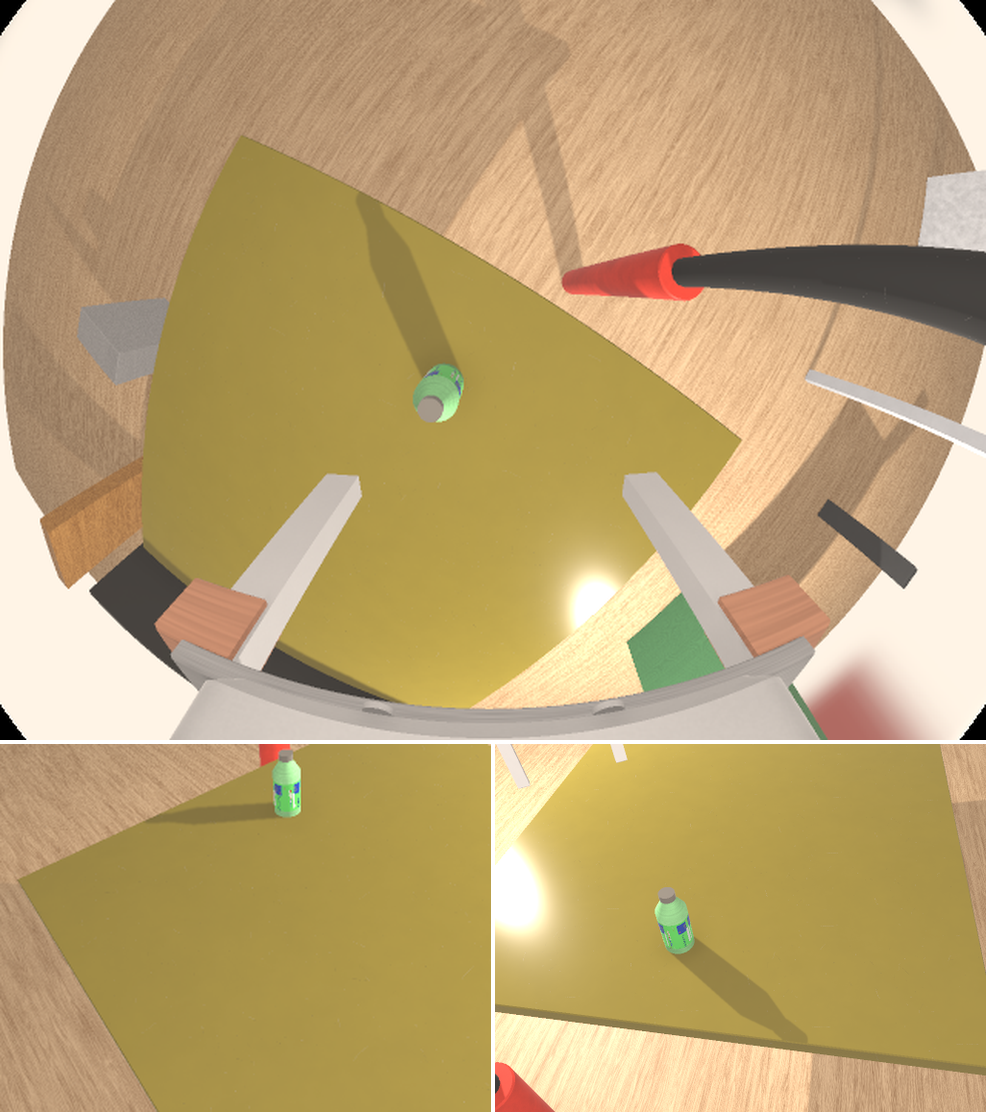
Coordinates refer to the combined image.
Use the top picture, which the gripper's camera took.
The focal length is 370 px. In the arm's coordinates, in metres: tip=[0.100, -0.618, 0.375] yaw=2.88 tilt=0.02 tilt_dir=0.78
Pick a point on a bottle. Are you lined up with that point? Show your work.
Bottle: pixel (438, 393)
Spot straight below the gripper: (493, 342)
Gap right in the image ~ -0.066 m
Gap up in the image ~ -0.048 m
Image right, in the arm's axes = (cos(yaw), sin(yaw)) = (cos(2.88), sin(2.88)) = (-0.966, 0.259)
Image up, in the arm's axes = (-sin(yaw), cos(yaw)) = (-0.259, -0.966)
Move = gap right * image right + gap up * image up = -0.066 * (-0.966, 0.259) + (-0.048) * (-0.259, -0.966) = (0.076, 0.029) m
Goal = tip + move = (0.100, -0.618) + (0.076, 0.029) = (0.176, -0.589) m
Distance to move = sqrt(0.076**2 + 0.029**2) = 0.081 m
Lined up (within 0.02 m)? 0.081 >= 0.02, so no
